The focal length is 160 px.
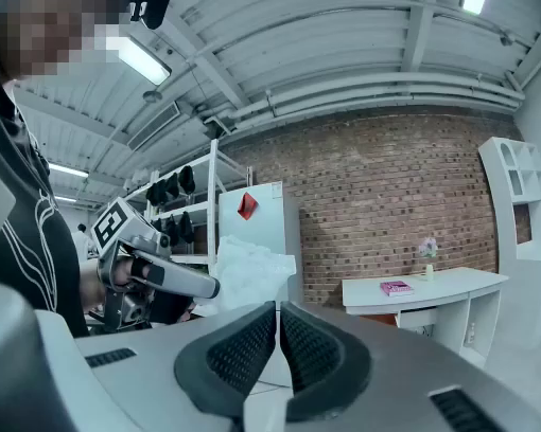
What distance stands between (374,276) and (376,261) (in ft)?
0.510

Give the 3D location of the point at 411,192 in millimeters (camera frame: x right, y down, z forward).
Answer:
(1396, -247, 1272)

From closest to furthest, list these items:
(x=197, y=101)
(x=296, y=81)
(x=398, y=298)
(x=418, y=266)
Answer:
(x=398, y=298)
(x=418, y=266)
(x=296, y=81)
(x=197, y=101)

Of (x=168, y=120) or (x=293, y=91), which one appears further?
(x=168, y=120)

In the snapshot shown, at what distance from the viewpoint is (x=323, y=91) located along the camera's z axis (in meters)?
1.466

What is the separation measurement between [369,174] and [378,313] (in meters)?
1.295

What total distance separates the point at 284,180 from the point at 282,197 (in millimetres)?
779

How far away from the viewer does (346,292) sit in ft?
3.382

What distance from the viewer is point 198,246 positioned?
190.4 cm

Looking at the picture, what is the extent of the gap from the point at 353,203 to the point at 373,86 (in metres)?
1.364

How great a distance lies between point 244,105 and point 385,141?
1700 mm

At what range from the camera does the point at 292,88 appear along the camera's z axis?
5.660 ft

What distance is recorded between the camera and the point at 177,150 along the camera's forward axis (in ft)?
7.463

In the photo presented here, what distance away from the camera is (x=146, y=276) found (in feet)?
0.477

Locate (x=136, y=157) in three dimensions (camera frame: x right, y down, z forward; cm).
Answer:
(-235.7, -103.8, 227.2)

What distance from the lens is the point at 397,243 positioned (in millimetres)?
1271

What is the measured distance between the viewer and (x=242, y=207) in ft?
3.818

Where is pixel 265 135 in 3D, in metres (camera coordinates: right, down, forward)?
(-0.069, -1.084, 2.012)

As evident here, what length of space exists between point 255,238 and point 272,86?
1891mm

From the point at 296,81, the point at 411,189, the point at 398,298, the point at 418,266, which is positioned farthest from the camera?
the point at 296,81

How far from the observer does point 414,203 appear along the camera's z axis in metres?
1.248

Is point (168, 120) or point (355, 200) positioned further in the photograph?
point (168, 120)

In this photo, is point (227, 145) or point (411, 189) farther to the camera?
point (227, 145)
